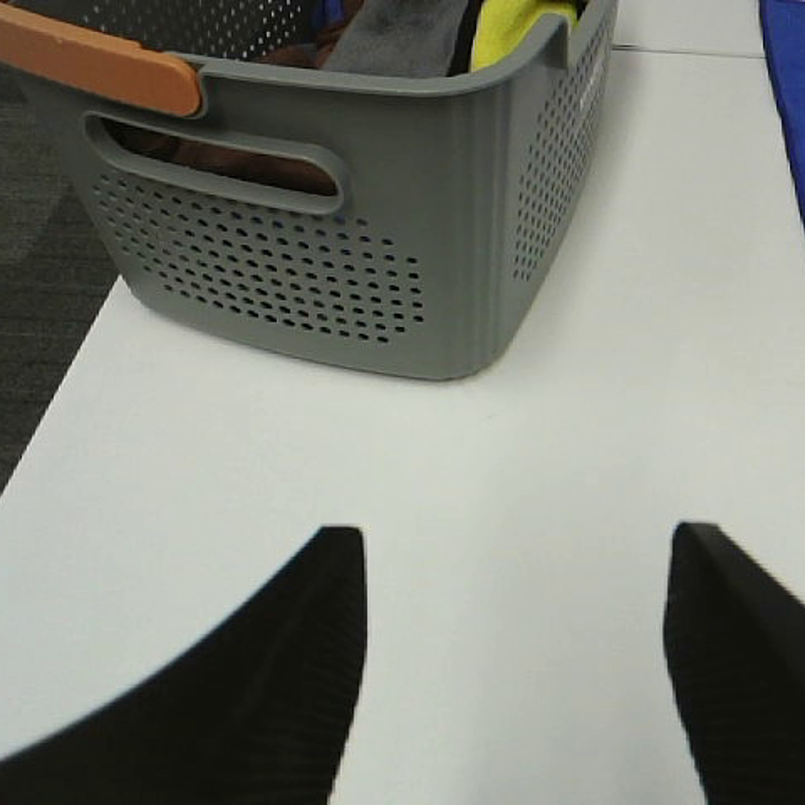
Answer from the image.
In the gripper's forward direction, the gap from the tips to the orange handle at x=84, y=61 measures 25.2 centimeters.
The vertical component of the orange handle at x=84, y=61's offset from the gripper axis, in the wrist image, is 6.8 centimeters up.
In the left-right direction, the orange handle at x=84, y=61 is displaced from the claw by 16.6 centimeters left.
